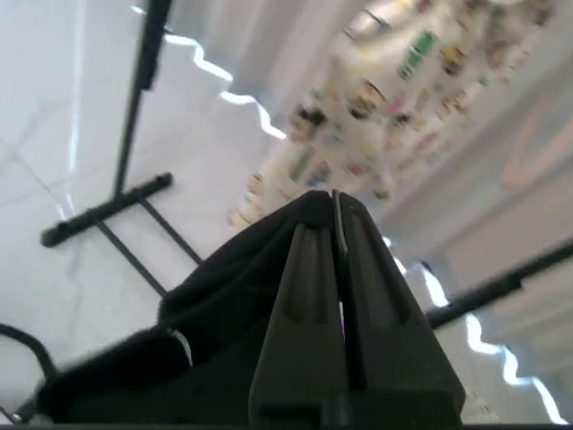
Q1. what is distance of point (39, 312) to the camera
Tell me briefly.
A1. 3.0 feet, roughly.

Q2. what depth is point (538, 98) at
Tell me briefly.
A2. Approximately 3.0 feet.

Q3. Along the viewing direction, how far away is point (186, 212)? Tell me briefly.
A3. Somewhere near 3.9 feet.

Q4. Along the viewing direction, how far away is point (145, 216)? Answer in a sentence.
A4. It's about 3.7 feet away.

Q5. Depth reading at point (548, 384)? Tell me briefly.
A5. Around 4.4 feet.

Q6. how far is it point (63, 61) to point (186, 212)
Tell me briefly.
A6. Estimated: 2.2 feet.

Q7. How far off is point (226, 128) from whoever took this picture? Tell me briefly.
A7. Approximately 4.7 feet.

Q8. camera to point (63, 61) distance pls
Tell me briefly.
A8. About 4.3 feet.

